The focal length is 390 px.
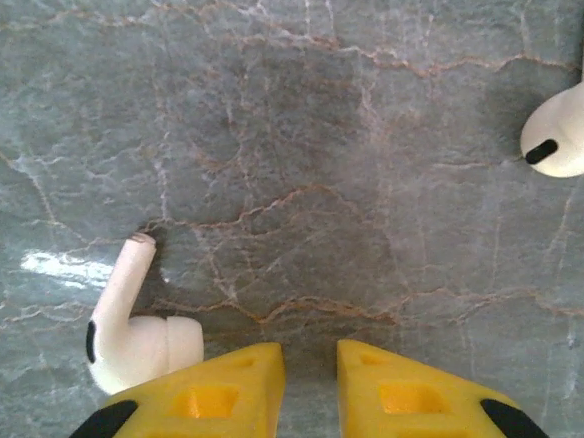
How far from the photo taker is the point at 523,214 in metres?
0.084

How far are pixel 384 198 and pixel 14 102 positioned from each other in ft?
0.244

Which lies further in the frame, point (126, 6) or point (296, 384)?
point (296, 384)

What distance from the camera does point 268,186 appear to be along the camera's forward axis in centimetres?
8.0

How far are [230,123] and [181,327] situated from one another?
45 millimetres

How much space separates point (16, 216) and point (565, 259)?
0.120m

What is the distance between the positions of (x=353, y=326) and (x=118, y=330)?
0.165 feet

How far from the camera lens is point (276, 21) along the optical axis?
0.234 ft

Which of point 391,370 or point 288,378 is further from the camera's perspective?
point 288,378

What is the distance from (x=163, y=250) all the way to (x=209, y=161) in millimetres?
22

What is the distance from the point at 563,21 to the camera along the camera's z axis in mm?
72

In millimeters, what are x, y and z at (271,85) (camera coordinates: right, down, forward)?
(-4, -26, 75)

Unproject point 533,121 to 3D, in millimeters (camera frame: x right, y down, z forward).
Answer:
(47, -19, 74)

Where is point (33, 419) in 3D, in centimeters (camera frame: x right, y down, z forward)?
(-6.2, 4.8, 9.6)

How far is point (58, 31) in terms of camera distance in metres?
0.071

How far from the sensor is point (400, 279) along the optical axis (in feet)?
0.287

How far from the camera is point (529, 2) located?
0.233 ft

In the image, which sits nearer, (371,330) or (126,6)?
(126,6)

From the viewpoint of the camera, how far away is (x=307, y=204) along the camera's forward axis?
8.2cm

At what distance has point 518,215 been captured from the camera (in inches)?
3.29

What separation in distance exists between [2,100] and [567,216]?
0.118m
